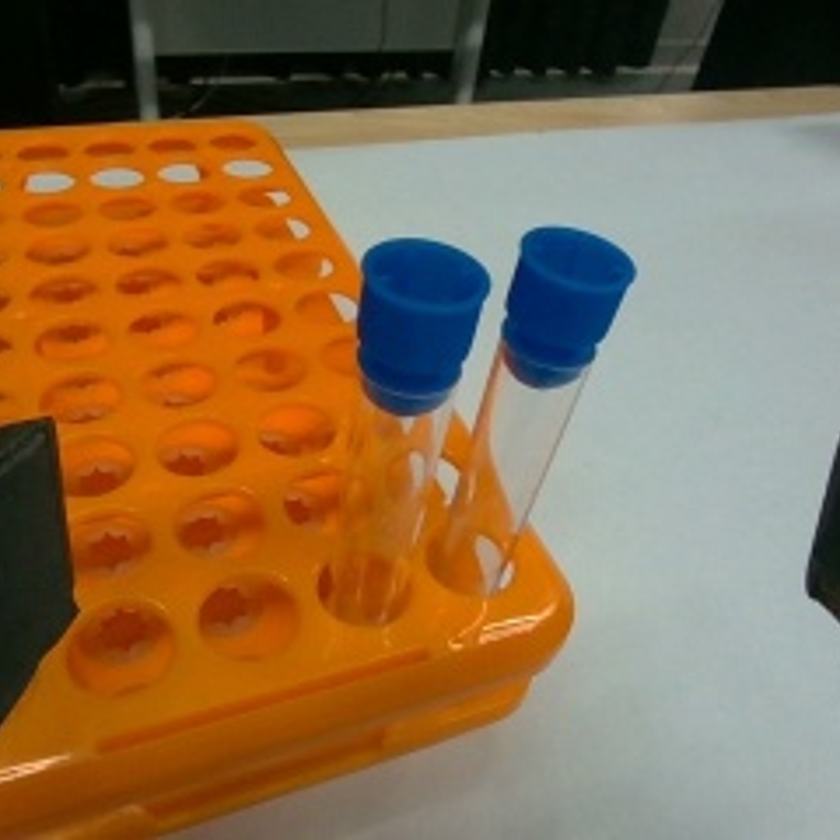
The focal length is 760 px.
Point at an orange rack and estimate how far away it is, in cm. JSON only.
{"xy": [127, 306], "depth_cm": 20.5}
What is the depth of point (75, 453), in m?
0.16
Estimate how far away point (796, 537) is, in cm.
23.3
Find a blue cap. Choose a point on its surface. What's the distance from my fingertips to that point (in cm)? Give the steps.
Where the fingertips would meet: at (432, 472), depth ≈ 11.4 cm
Blue cap: at (425, 285), depth ≈ 9.8 cm
Ahead = object depth − fingertip depth = 9.8 − 11.4 = -1.6 cm
Right of the fingertips ≈ -0.2 cm
Down from the fingertips ≈ -2.5 cm
Straight-line distance = √(ahead² + right² + down²) = √((-1.6)² + (-0.2)² + (-2.5)²) = 3.0 cm
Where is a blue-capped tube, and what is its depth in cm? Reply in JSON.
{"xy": [575, 271], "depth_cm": 10.8}
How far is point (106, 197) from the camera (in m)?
0.25
